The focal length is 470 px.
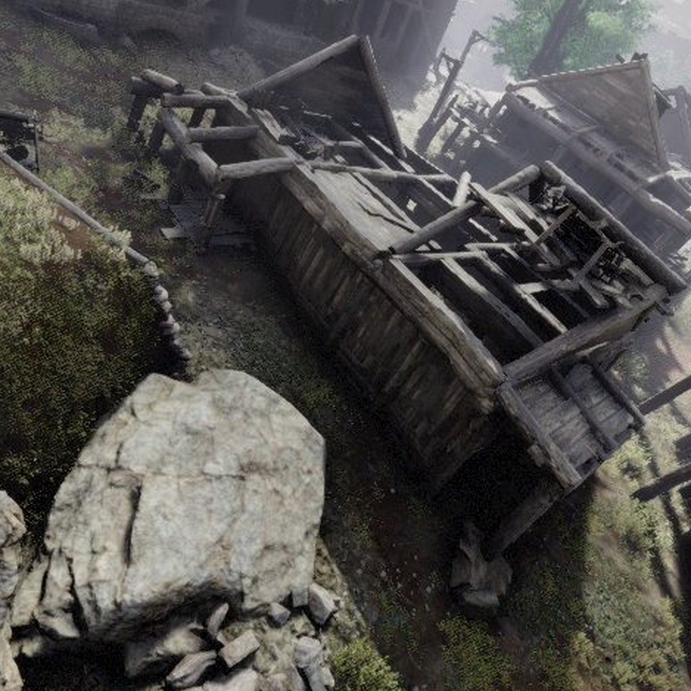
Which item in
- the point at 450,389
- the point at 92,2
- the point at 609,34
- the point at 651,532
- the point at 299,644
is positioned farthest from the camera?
the point at 609,34

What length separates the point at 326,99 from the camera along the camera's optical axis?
19.3 metres

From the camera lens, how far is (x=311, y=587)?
9249 mm

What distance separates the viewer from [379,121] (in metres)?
21.8

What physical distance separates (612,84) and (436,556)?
25.7m

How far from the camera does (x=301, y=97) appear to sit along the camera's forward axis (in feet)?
61.0

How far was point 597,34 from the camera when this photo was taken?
34614 millimetres

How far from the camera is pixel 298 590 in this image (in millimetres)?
8902

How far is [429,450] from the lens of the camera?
480 inches

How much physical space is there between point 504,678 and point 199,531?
7.13 meters

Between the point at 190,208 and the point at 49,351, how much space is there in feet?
30.7

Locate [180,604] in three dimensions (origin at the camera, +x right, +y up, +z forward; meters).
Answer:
(-2.71, -4.24, 7.54)

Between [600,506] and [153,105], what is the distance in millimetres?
22571

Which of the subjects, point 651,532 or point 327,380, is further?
point 651,532

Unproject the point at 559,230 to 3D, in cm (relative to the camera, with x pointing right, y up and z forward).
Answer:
(561, 302, 1277)

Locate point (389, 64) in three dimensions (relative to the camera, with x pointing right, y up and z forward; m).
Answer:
(3.14, 20.56, 34.87)

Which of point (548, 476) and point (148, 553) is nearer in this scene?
point (148, 553)

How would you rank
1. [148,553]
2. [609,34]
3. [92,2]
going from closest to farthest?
[148,553], [92,2], [609,34]

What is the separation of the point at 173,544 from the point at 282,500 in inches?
93.3

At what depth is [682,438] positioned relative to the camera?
19021 millimetres

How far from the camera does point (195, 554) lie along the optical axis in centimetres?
789

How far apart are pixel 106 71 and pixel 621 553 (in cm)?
2579
